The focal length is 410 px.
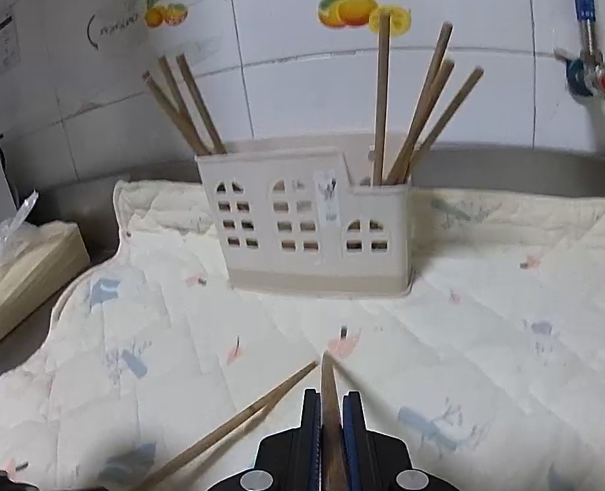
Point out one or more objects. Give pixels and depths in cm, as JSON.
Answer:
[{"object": "cream quilted cloth", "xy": [558, 381], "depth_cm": 24.2}, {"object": "tissue box", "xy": [24, 269], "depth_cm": 47.6}, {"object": "holder", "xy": [307, 223], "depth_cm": 36.1}]

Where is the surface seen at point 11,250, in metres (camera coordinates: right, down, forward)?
(-0.427, -0.009, 0.486)

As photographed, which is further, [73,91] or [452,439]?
[73,91]

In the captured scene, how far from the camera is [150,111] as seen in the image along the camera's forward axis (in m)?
0.515

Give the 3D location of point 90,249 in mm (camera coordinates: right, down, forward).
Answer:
(-358, -3, 622)

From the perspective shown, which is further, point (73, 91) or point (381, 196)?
point (73, 91)

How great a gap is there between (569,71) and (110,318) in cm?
56.8

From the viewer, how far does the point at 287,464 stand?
0.081 meters

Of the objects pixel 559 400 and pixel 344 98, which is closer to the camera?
pixel 559 400

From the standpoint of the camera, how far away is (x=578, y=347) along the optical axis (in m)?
0.268

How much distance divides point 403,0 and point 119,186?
42.6 centimetres

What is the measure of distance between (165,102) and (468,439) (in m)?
0.354

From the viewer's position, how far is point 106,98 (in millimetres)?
521

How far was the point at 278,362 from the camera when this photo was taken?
0.315m

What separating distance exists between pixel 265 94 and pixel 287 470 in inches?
17.81

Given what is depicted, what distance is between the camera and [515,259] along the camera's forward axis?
39.2 centimetres

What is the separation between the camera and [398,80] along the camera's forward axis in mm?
416

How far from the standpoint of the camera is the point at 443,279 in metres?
0.386
